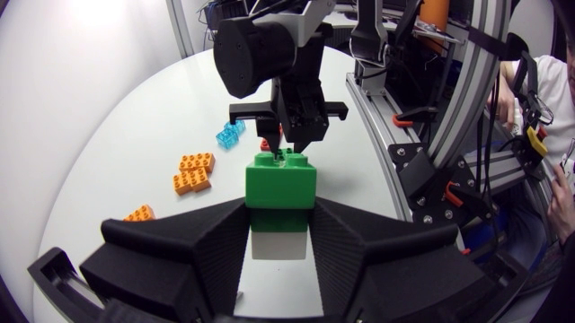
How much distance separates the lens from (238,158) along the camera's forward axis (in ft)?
1.208

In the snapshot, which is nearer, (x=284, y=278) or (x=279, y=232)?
(x=279, y=232)

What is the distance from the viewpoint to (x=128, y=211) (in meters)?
0.300

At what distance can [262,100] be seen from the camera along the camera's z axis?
50.0 cm

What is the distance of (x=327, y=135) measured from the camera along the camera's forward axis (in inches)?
15.17

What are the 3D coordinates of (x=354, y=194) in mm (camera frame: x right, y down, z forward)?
(117, 73, 290)

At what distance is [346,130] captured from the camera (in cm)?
39.0

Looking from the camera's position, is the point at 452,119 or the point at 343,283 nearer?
the point at 343,283

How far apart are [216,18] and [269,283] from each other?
146.1 centimetres

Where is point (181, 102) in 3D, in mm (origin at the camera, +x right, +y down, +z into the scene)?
(-285, -129, 550)

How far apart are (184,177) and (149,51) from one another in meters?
0.953

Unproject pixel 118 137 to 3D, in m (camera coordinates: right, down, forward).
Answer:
(-0.482, -0.026, 0.477)

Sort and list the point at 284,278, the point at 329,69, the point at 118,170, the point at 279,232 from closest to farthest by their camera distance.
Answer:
the point at 279,232 → the point at 284,278 → the point at 118,170 → the point at 329,69

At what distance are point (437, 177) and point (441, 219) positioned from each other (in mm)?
61

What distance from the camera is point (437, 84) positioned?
1379 mm

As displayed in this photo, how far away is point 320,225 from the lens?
0.079 m

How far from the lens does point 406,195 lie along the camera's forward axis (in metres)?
0.229

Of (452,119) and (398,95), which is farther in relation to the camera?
(398,95)

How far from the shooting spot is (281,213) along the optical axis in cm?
10.4

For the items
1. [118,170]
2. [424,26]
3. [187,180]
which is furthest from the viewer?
[424,26]

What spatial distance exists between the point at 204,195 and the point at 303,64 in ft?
0.827

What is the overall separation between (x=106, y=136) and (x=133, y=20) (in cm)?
65.0

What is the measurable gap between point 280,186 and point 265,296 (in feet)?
0.639
